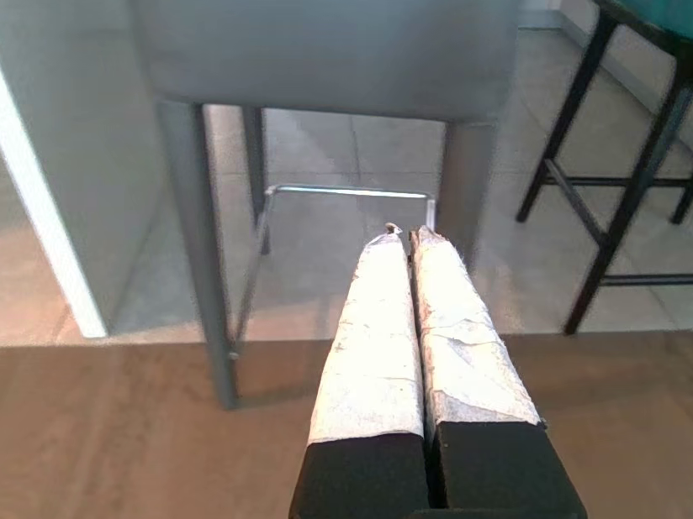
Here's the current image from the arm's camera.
Input: How much farther than the surface at 459,151 is the surface at 644,107 from the camera? Don't use digits.
Output: One hundred twenty-four centimetres.
